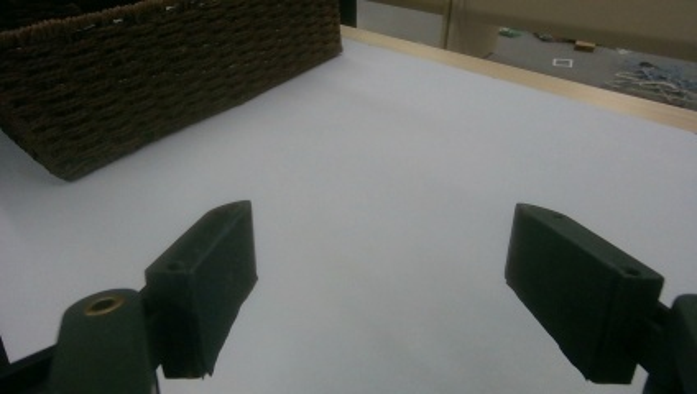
real distance the surface at (369, 215) to the surface at (137, 171) (mm):
220
distance from the surface at (620, 332) to the surface at (618, 38) (mm):
1664
depth at the surface at (369, 215) (mm):
269
the surface at (584, 112) range from camera (mm):
360
depth diff the surface at (137, 171) - the surface at (319, 255) (mm):
83
